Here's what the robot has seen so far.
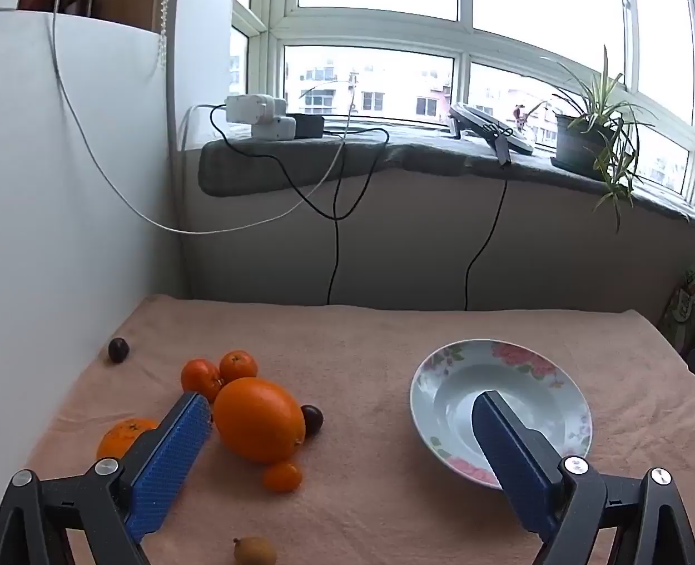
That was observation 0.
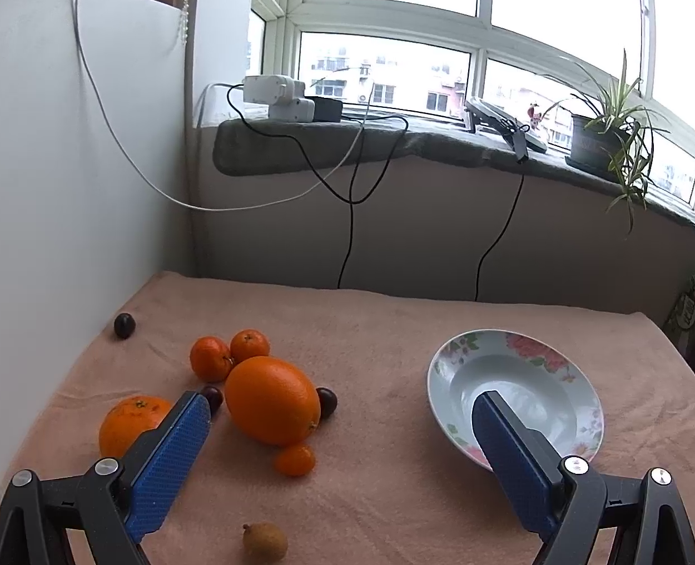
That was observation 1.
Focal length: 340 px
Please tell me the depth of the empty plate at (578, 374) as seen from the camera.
The camera is 11.1 in from the empty plate at (578, 374).
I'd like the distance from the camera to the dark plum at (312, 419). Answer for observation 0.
Roughly 10.6 in from the viewpoint.
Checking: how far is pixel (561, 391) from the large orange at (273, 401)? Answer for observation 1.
10.8 in
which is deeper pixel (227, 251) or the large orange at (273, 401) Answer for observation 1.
The more distant is pixel (227, 251).
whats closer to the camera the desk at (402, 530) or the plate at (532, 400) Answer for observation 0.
The desk is closer to the camera.
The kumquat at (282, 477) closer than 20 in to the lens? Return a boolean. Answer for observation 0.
True
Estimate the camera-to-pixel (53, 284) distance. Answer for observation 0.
9.5 in, roughly.
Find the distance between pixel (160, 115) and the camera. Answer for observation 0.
The camera is 16.5 in from pixel (160, 115).
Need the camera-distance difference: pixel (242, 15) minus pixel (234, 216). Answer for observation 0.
Pixel (242, 15) is 7.3 in farther back.
